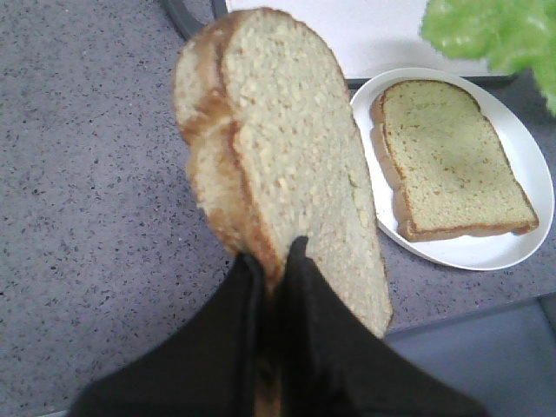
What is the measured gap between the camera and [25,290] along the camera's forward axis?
24.4 centimetres

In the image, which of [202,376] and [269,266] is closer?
[202,376]

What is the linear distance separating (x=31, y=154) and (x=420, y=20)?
0.369 metres

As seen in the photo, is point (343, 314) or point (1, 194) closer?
point (343, 314)

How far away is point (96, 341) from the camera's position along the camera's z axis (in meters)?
0.241

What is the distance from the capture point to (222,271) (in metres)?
0.276

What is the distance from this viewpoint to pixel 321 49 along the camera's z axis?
6.29 inches

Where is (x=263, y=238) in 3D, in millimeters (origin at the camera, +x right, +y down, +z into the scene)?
(-4, 13, 111)

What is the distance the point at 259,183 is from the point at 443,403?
0.069 metres

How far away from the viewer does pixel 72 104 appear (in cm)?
30.4

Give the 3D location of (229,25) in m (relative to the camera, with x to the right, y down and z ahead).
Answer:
(-0.014, -0.046, 0.120)

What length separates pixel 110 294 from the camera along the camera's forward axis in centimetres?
25.4

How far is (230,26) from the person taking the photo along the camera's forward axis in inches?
4.73

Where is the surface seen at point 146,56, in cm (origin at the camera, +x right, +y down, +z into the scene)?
(-10.4, -10.4, 33.8)

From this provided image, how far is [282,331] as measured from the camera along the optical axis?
108mm

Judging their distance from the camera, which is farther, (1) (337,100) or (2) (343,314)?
(1) (337,100)

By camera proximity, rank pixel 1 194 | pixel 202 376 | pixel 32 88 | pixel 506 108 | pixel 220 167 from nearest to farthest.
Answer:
1. pixel 202 376
2. pixel 220 167
3. pixel 1 194
4. pixel 32 88
5. pixel 506 108

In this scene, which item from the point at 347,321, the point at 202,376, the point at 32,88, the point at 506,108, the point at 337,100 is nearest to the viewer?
the point at 202,376

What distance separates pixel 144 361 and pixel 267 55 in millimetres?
93

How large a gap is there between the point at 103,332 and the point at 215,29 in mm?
195

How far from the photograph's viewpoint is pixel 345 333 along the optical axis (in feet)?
0.264

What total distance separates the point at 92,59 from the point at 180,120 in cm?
25.0
